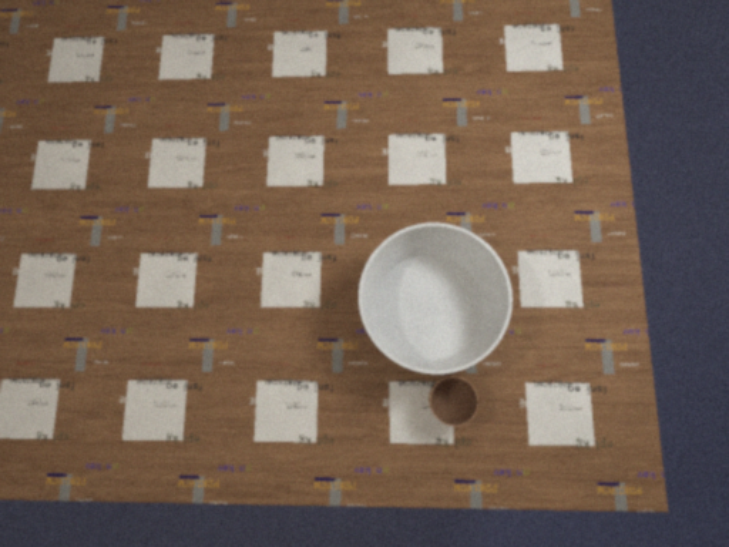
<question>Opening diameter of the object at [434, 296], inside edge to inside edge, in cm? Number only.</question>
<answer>17.5</answer>
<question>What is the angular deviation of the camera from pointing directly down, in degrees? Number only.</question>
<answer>12</answer>
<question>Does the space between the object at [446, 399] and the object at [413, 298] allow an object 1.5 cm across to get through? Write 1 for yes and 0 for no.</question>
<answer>0</answer>
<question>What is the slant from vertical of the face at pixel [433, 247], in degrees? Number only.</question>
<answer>18</answer>
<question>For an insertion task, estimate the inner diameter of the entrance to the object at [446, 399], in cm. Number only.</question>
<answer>5.6</answer>
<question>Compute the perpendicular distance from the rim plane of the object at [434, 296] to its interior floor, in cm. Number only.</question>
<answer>8.3</answer>
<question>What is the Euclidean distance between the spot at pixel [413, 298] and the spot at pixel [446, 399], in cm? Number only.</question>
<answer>14.0</answer>
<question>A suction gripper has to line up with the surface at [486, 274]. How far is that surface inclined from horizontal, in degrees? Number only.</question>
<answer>77</answer>
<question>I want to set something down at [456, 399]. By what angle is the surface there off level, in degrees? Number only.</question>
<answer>0</answer>
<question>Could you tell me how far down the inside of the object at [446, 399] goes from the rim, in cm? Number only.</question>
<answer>4.4</answer>
